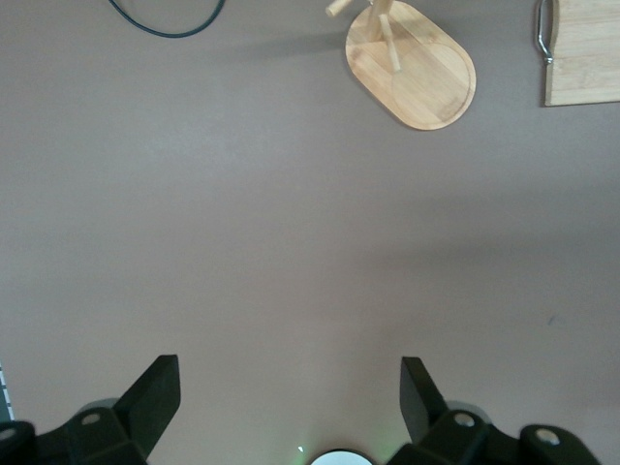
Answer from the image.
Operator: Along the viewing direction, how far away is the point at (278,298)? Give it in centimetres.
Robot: approximately 66.8 centimetres
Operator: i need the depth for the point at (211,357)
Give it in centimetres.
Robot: approximately 69.8 centimetres
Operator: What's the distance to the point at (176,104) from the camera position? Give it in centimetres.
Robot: approximately 61.3 centimetres
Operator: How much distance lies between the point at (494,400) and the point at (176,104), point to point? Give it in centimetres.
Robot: approximately 76.3 centimetres
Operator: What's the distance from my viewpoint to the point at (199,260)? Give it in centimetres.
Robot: approximately 66.2 centimetres
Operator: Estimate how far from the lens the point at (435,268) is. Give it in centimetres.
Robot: approximately 64.2 centimetres
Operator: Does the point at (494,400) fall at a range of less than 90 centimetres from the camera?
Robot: yes
